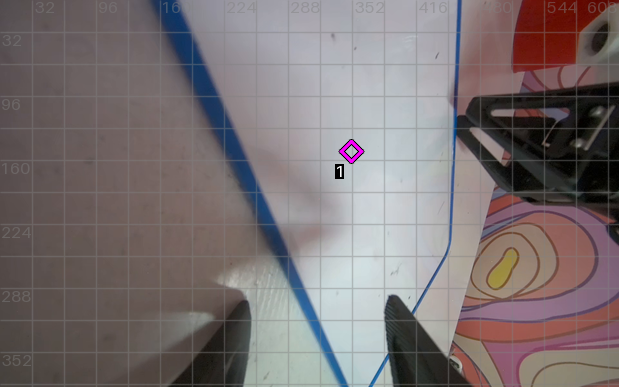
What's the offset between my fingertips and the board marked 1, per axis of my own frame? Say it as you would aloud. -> Right: two centimetres, then up: five centimetres, then forward: five centimetres
